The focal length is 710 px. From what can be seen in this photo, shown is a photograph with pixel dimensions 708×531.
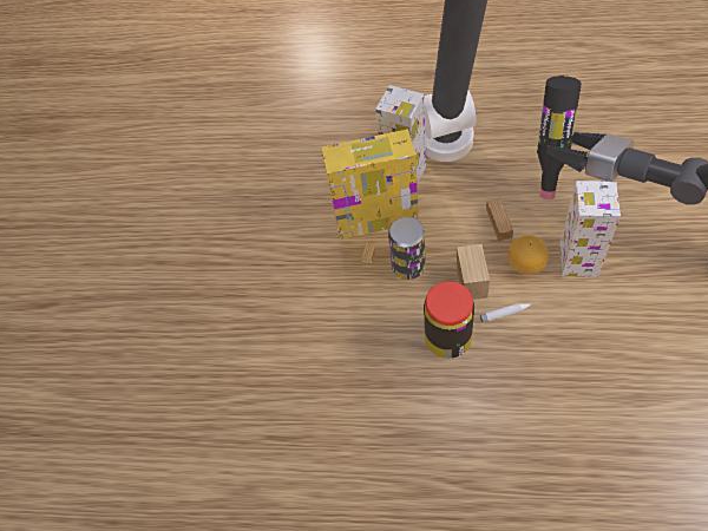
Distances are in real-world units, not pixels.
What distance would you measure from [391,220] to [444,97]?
25.6 cm

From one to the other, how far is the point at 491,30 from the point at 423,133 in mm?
474

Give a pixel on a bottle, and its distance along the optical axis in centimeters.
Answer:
(556, 128), 125.8 centimeters

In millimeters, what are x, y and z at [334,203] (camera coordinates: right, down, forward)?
(-36, -116, 1328)

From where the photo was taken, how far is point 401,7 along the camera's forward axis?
1783 millimetres

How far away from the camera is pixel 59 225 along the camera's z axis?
59.83 inches

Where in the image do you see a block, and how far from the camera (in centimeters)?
(473, 270), 128.5 centimeters

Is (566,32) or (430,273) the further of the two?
(566,32)

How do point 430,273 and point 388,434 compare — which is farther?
point 430,273

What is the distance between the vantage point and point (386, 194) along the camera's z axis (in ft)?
4.372

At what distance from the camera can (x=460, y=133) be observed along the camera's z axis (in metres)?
1.489

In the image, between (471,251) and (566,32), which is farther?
(566,32)

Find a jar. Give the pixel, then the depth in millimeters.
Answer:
[448, 319], 1155 millimeters

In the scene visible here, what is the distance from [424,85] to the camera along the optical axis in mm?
1632

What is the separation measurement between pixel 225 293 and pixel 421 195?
445mm

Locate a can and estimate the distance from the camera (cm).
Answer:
[407,248], 126.6 cm

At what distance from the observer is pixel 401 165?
1272 millimetres

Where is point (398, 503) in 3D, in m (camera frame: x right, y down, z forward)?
(0.071, 0.382, 1.147)

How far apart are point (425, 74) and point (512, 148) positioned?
294mm

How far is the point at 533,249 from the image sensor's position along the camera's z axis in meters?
1.293

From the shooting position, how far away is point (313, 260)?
4.624 ft
